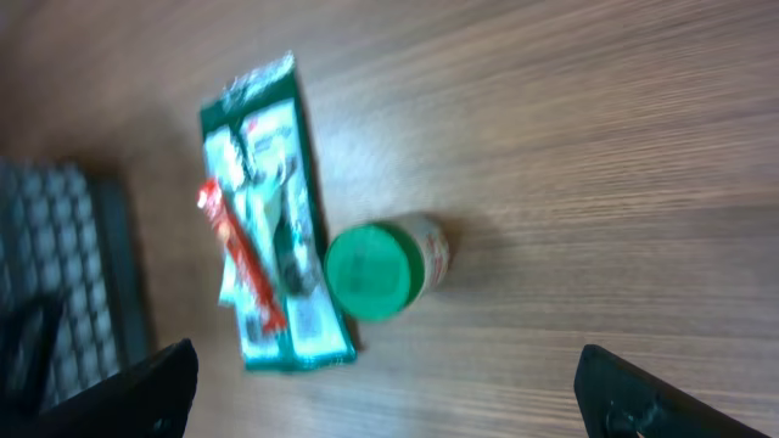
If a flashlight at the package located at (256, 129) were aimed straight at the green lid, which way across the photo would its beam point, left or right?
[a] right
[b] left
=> a
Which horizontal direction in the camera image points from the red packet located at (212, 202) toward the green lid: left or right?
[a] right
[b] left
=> a
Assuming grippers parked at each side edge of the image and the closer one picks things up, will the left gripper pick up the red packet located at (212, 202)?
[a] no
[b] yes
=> b
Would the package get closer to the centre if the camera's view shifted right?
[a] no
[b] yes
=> a
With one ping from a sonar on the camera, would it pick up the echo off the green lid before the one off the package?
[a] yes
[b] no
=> a
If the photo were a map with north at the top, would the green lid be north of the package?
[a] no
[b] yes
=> a
